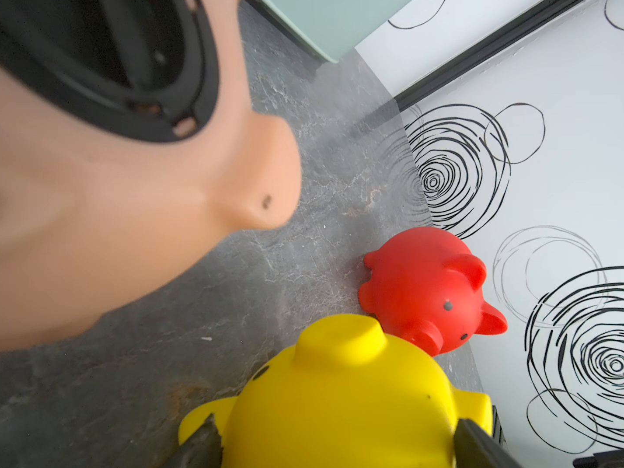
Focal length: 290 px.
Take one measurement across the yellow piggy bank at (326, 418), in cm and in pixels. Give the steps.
Actual size: about 12.3 cm
Endpoints: (184, 418), (491, 418)
Size in the image = 491 - 184 = 307 px
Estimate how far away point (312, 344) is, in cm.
10.3
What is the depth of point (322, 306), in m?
0.232
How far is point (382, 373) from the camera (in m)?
0.098
